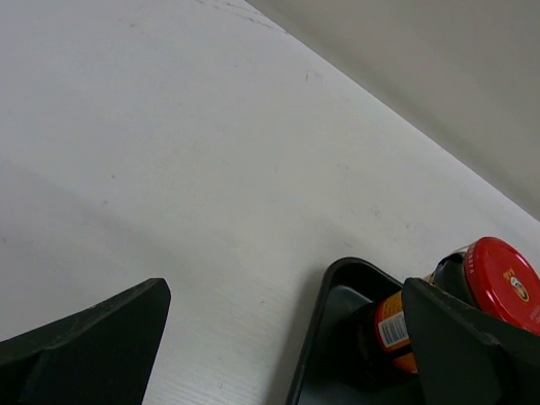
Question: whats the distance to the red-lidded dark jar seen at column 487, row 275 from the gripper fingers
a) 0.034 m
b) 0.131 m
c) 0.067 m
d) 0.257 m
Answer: b

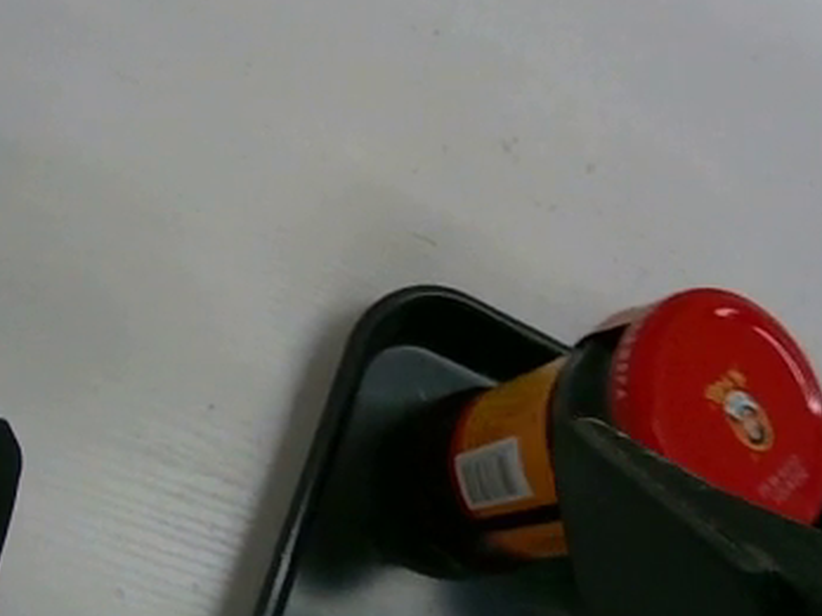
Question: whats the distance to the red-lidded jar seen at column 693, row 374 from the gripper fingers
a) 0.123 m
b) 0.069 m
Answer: a

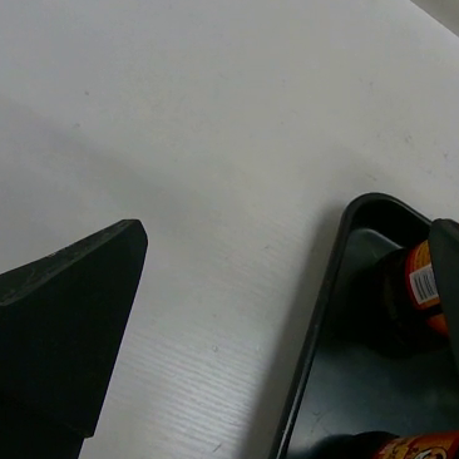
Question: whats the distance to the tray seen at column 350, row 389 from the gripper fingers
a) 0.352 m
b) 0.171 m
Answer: b

